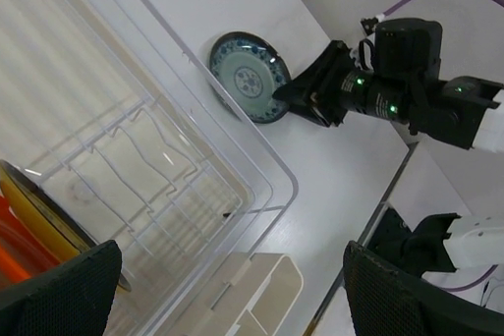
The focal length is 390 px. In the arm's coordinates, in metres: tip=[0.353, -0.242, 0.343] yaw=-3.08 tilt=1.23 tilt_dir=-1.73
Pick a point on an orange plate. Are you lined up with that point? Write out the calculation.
Orange plate: at (5, 240)
Where the gripper would land if it went straight down: (87, 290)
Error right in the picture ≈ -0.079 m
Error up in the picture ≈ 0.023 m
Picture right, in the arm's axes = (cos(yaw), sin(yaw)) = (cos(-3.08), sin(-3.08)) = (-0.998, -0.062)
Picture up, in the arm's axes = (-sin(yaw), cos(yaw)) = (0.062, -0.998)
Move = error right × picture right + error up × picture up = -0.079 × (-0.998, -0.062) + 0.023 × (0.062, -0.998) = (0.080, -0.018) m
Target = tip + move = (0.353, -0.242) + (0.080, -0.018) = (0.433, -0.260) m
Distance to move = √(0.080² + (-0.018)²) = 0.082 m
Lined up (within 0.02 m)? 0.082 ≥ 0.02, so no
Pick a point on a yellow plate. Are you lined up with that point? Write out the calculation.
Yellow plate: at (51, 225)
Where the gripper would land if it went straight down: (87, 290)
Error right in the picture ≈ -0.053 m
Error up in the picture ≈ 0.032 m
Picture right, in the arm's axes = (cos(yaw), sin(yaw)) = (cos(-3.08), sin(-3.08)) = (-0.998, -0.062)
Picture up, in the arm's axes = (-sin(yaw), cos(yaw)) = (0.062, -0.998)
Move = error right × picture right + error up × picture up = -0.053 × (-0.998, -0.062) + 0.032 × (0.062, -0.998) = (0.055, -0.029) m
Target = tip + move = (0.353, -0.242) + (0.055, -0.029) = (0.408, -0.271) m
Distance to move = √(0.055² + (-0.029)²) = 0.062 m
Lined up (within 0.02 m)? 0.062 ≥ 0.02, so no
